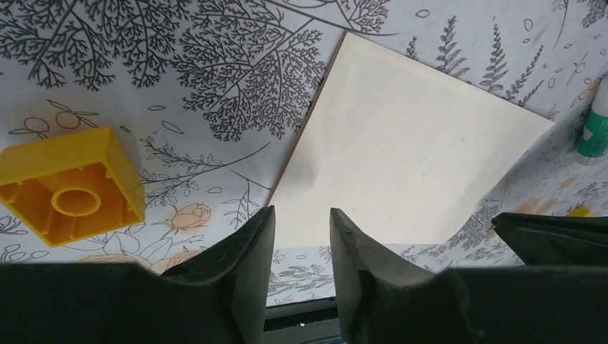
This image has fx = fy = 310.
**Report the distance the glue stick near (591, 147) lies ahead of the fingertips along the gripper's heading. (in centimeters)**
Approximately 8.9 cm.

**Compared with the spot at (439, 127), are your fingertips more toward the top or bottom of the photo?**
The fingertips are closer to the bottom edge than the spot at (439, 127).

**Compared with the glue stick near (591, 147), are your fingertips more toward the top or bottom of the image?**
The fingertips are nearer the bottom of the image than the glue stick near (591, 147).

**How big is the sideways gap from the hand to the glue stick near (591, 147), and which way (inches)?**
Approximately 8.9 in right.

